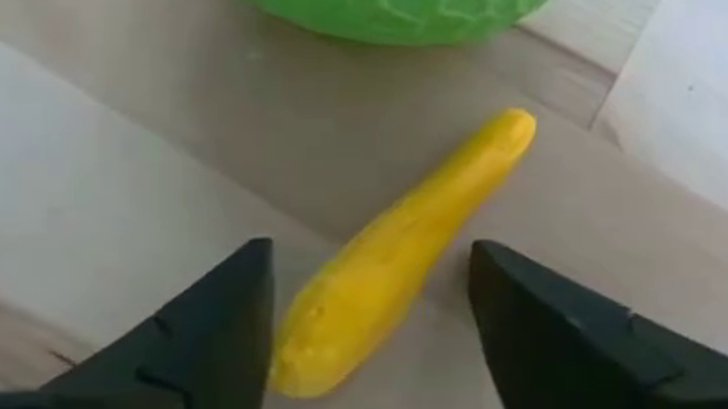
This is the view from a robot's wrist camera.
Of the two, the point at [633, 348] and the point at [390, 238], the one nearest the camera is the point at [633, 348].
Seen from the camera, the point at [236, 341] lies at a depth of 8 cm.
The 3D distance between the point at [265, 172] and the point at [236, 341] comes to 4 cm.
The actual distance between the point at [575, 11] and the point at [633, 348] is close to 7 cm.
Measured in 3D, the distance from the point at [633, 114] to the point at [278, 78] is 7 cm.
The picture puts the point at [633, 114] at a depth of 11 cm.
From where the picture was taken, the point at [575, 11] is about 11 cm away.
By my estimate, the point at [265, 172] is 11 cm from the camera.
